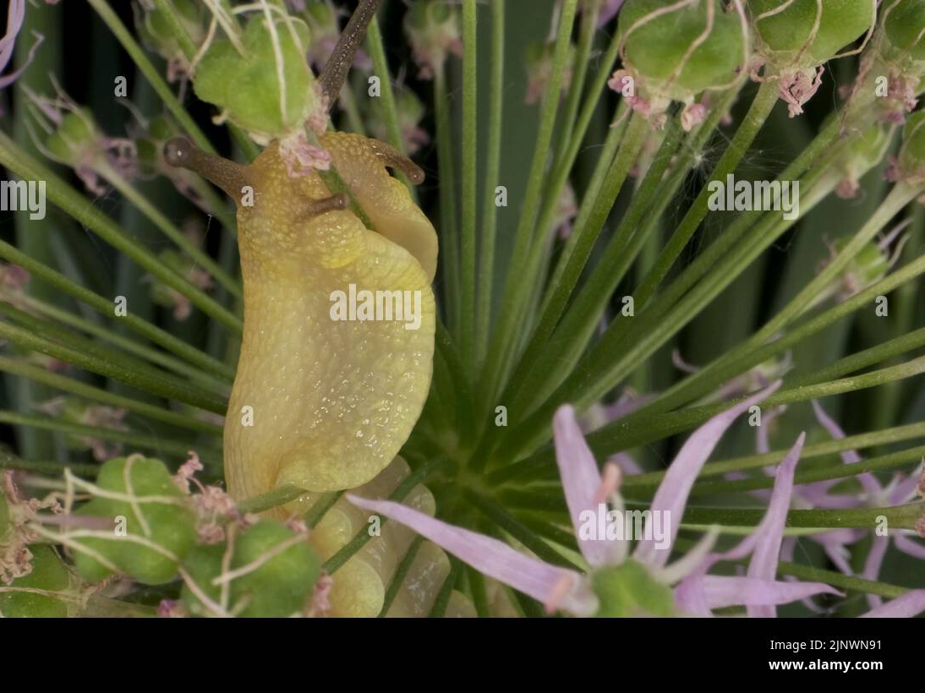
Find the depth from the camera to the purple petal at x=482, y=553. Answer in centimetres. 8.8
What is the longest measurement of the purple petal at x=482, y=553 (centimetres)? 1.2
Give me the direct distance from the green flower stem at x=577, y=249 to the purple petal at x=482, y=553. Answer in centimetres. 2.0
